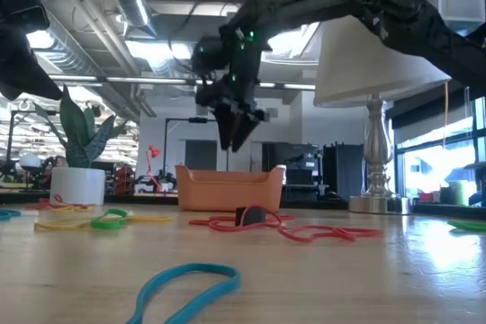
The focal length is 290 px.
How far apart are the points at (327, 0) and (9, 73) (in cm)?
48.2
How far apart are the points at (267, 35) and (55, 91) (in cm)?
39.3
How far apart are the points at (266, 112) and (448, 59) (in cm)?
30.3
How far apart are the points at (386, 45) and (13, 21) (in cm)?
55.1
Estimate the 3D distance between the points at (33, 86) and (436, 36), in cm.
54.7
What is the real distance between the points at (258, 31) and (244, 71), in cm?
8.5
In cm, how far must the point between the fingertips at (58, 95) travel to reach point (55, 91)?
0.7
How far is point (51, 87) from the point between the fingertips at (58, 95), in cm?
1.2
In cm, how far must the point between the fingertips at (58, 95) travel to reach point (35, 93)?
2.7
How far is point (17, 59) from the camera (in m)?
0.339
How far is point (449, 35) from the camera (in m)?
0.424
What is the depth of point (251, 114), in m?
0.607
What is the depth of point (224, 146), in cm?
54.8
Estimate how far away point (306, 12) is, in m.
0.509
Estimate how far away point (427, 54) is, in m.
0.453
